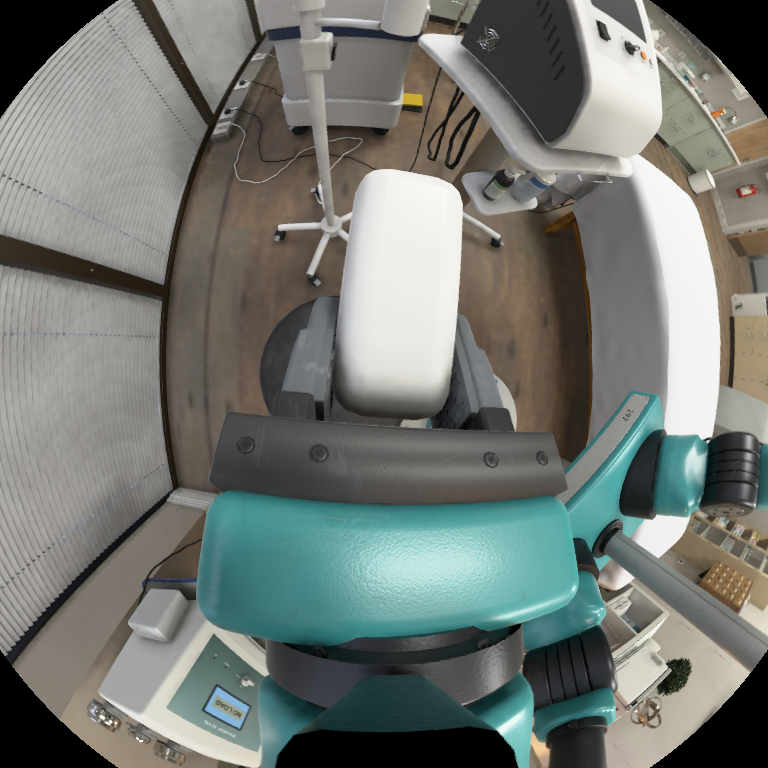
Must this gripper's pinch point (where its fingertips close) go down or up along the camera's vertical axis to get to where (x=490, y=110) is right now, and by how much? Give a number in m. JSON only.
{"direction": "up", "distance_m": 0.460}

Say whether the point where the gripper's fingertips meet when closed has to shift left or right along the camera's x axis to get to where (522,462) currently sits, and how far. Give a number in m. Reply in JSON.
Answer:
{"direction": "right", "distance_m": 0.036}

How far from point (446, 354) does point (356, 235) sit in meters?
0.053

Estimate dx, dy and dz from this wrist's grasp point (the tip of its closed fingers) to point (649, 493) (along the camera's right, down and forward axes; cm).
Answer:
(45.5, 21.1, 17.4)

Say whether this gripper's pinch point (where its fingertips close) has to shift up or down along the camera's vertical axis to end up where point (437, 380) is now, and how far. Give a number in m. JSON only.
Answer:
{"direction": "down", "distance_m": 0.021}

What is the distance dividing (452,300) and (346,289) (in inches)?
1.45

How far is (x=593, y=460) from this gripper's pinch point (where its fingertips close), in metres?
0.466

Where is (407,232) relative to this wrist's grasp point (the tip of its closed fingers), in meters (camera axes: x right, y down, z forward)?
(0.007, -0.029, -0.043)

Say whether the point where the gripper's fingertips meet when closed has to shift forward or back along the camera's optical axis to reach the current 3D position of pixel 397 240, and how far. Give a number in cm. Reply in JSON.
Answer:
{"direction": "back", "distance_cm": 4.3}

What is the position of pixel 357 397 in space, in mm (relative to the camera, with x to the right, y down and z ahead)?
(-9, 4, 93)

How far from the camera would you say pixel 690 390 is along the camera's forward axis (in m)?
0.597

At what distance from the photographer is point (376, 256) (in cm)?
8.7

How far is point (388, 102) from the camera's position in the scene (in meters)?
0.720

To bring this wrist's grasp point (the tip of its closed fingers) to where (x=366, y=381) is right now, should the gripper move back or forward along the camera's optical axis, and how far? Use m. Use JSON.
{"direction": "back", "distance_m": 0.039}

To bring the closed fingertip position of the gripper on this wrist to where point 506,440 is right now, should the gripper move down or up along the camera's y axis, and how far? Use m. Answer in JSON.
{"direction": "down", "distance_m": 0.038}

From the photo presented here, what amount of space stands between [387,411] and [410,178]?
0.285 ft

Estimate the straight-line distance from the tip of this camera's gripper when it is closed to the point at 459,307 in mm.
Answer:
1084

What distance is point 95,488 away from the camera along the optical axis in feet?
1.721

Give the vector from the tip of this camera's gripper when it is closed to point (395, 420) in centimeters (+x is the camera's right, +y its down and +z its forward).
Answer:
(2.2, 9.6, 43.7)

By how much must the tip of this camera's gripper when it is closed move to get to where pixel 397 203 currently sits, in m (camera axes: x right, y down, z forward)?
(0.003, -0.041, -0.045)
